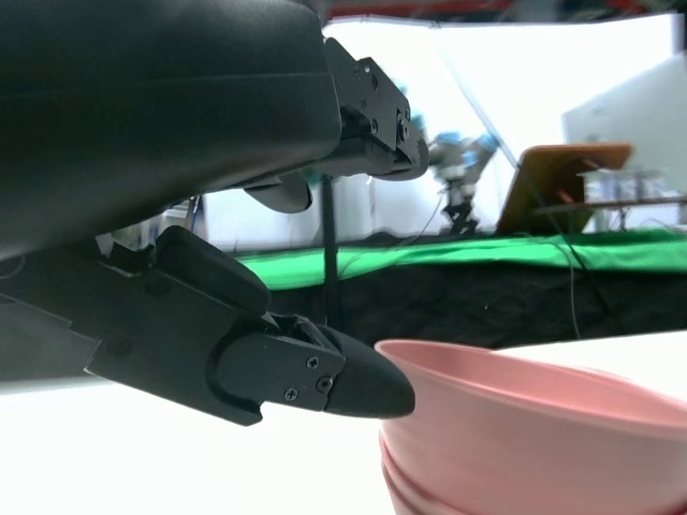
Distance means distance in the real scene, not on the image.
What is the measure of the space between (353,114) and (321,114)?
0.090 ft

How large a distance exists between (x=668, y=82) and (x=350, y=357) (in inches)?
59.10

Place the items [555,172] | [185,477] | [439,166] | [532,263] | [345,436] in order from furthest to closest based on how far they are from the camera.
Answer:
[439,166], [555,172], [532,263], [345,436], [185,477]

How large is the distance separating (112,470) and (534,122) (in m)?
2.280

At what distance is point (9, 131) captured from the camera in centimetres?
5.1

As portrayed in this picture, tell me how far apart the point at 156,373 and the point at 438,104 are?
7.319 ft

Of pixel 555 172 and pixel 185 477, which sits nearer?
pixel 185 477

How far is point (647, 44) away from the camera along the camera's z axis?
2104 millimetres

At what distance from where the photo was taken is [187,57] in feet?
0.218

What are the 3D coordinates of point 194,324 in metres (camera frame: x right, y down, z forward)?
(-0.036, 0.016, 0.100)

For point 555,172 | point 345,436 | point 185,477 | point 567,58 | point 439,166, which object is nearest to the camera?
point 185,477

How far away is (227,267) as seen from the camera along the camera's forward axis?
4.22 inches

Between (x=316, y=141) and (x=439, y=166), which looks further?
(x=439, y=166)

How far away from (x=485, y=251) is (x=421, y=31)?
1722 mm

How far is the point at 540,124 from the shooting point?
2120mm

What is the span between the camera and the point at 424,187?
2120 mm

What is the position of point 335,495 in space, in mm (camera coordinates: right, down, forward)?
(-8, 143, 254)

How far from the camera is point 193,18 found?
0.068 m

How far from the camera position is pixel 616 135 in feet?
4.552

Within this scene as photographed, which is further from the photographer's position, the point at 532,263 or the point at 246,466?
the point at 532,263

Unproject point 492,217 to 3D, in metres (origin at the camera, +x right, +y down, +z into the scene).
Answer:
(0.582, -0.165, 1.733)

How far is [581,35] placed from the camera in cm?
211.1
